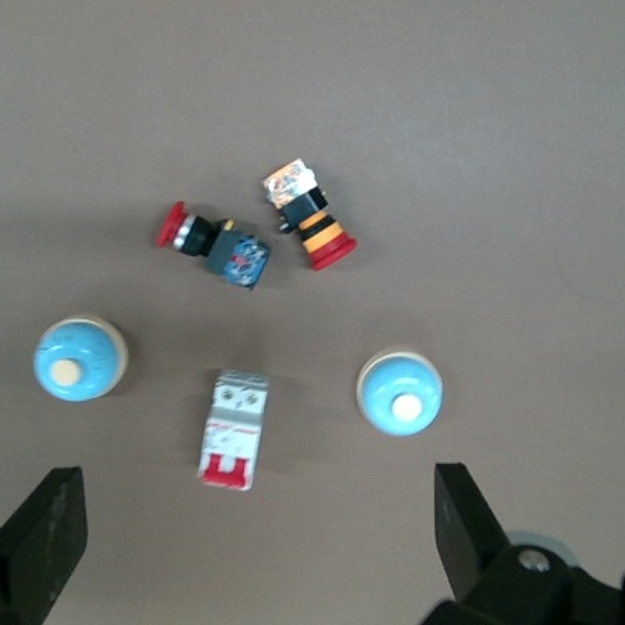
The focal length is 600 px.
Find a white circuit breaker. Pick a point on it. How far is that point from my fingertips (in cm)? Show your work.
Where the fingertips would meet: pixel (259, 475), depth ≈ 16.4 cm
White circuit breaker: pixel (235, 421), depth ≈ 40.7 cm
Forward = object depth - fingertip depth = 40.7 - 16.4 = 24.3 cm
Right of the fingertips ≈ -3.2 cm
Down from the fingertips ≈ 5.2 cm
Straight-line distance = √(forward² + right² + down²) = √(24.3² + (-3.2)² + 5.2²) = 25.1 cm
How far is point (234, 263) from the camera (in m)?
0.423
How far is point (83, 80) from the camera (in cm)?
43.3
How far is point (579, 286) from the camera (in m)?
0.452
